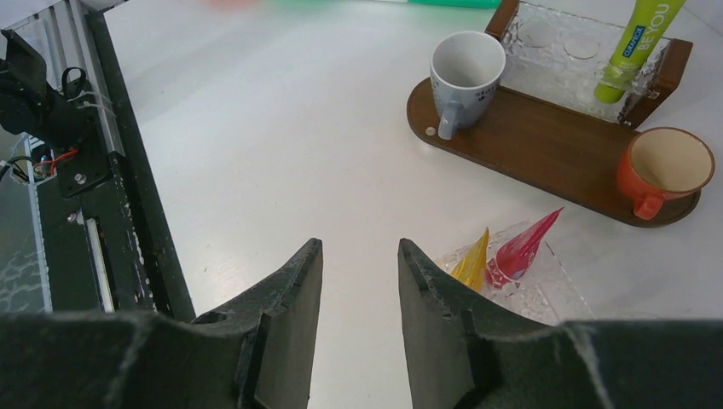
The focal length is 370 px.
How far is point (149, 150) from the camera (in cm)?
50.3
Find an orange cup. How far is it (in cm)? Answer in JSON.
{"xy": [666, 168], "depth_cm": 32.4}
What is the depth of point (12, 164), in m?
0.523
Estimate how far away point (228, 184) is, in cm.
46.3
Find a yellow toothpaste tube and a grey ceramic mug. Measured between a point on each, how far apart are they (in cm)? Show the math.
Yellow toothpaste tube: at (615, 72), depth ≈ 37.0 cm
Grey ceramic mug: at (468, 55), depth ≈ 36.5 cm
Gap in the image plane ≈ 15.3 cm
Depth gap = 37.0 - 36.5 = 0.5 cm
Straight-line distance = sqrt(gap in the image plane^2 + depth gap^2) = sqrt(15.3^2 + 0.5^2) = 15.3 cm
